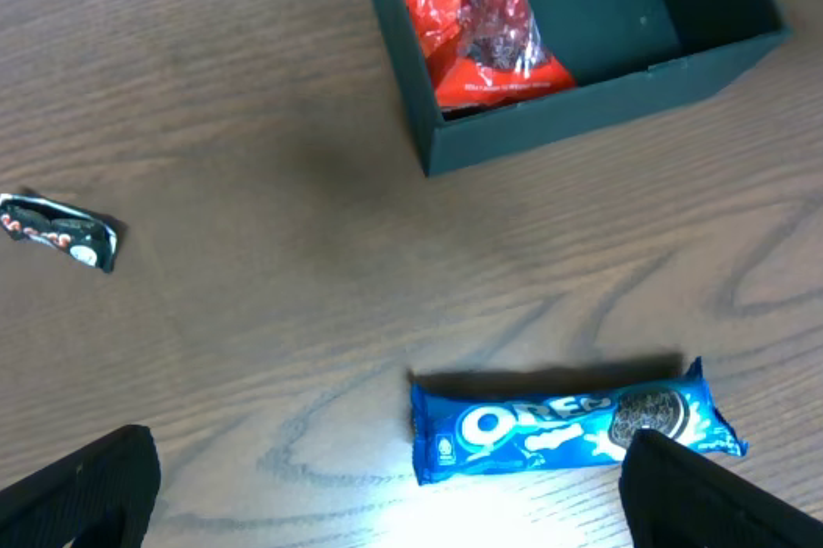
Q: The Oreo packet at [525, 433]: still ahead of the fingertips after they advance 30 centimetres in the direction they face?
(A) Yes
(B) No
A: (B) No
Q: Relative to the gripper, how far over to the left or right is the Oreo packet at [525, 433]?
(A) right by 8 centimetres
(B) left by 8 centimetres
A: (A) right by 8 centimetres
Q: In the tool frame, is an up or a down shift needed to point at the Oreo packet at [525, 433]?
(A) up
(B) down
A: (B) down
